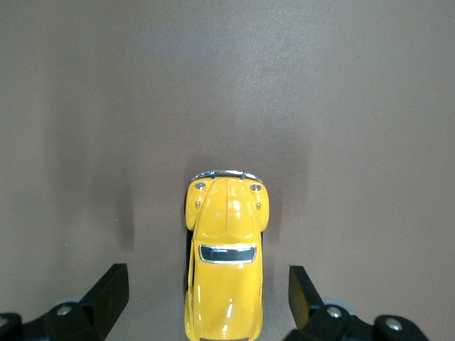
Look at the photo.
Operator: how far to the car at pixel <225, 263> from gripper tips in each direction
[inches] No need to be exact. Don't guess: give "null" if it isn't shown.
Robot: 0 to the right, 1 up and 1 back
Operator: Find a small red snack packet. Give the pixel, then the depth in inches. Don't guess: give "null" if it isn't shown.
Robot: null
